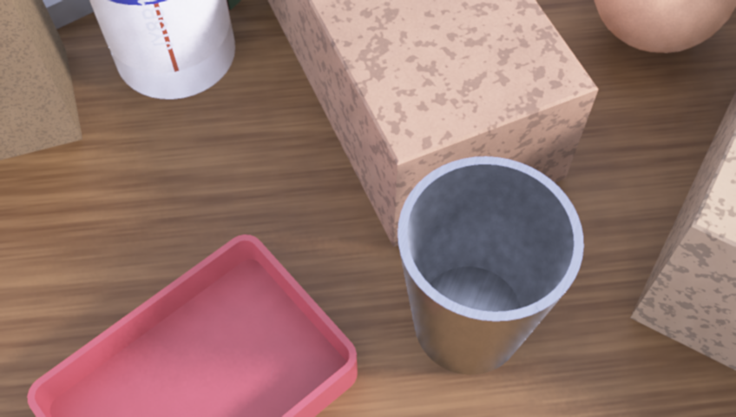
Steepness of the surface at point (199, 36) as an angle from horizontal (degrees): 90 deg
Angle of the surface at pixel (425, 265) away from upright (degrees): 6 deg
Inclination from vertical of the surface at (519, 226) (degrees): 6 deg
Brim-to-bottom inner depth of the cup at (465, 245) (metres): 0.051 m
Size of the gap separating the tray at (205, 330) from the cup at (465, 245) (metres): 0.019 m
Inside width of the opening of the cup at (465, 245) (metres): 0.042 m
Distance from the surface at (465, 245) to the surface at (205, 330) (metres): 0.084 m
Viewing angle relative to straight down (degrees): 29 deg
